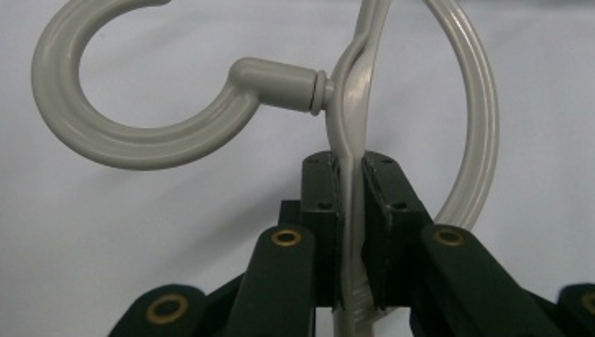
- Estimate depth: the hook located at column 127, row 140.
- Maybe 3.3 in.
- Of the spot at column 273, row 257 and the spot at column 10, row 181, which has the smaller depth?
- Pretty sure it's the spot at column 273, row 257.
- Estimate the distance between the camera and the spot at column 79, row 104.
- It's 3.3 in away.
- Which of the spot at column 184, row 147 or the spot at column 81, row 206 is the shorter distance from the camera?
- The nearer one is the spot at column 184, row 147.
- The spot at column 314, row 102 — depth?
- 3.6 in, roughly.
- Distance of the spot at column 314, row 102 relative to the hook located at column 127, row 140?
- Somewhere around 1.8 in.
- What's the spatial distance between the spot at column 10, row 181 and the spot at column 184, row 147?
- Somewhere around 4.8 in.
